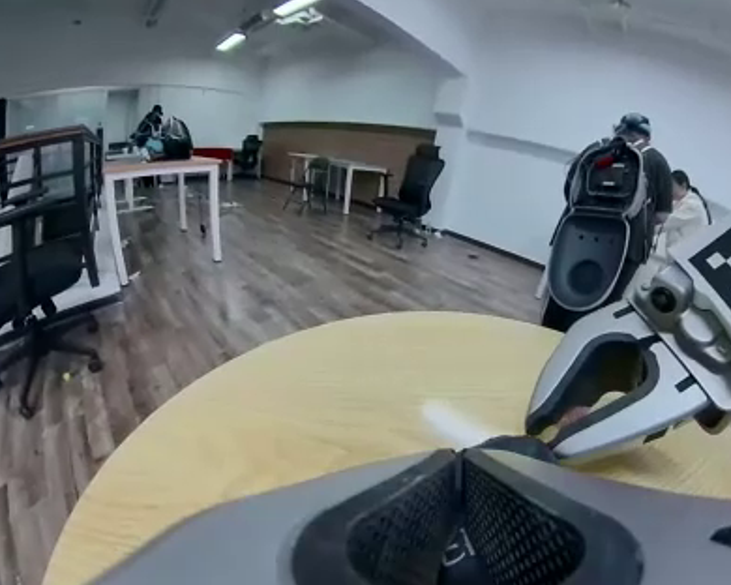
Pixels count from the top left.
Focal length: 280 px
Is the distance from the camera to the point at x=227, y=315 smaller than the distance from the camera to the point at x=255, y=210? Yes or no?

Yes.

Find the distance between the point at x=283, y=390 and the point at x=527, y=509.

~186 millimeters.

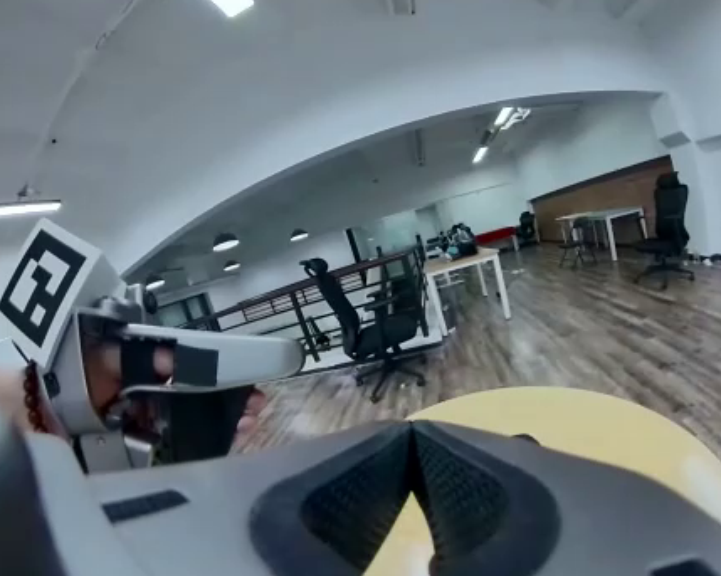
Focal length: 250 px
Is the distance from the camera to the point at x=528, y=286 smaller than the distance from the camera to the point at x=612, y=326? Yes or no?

No.

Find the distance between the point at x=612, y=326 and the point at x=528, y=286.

~1815 millimeters.

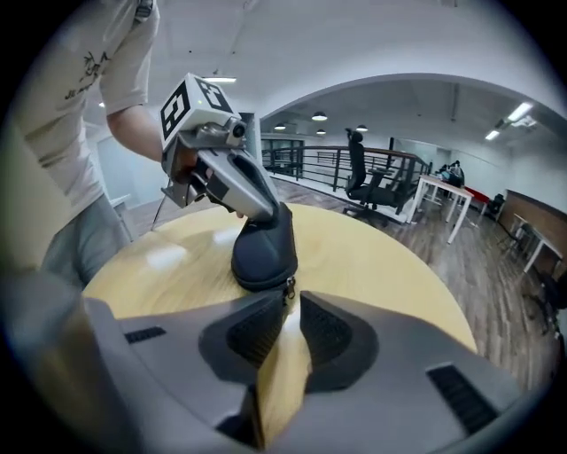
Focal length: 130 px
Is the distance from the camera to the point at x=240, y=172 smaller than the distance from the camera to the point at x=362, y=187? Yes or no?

Yes.

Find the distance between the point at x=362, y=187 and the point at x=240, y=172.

~1708 millimeters.

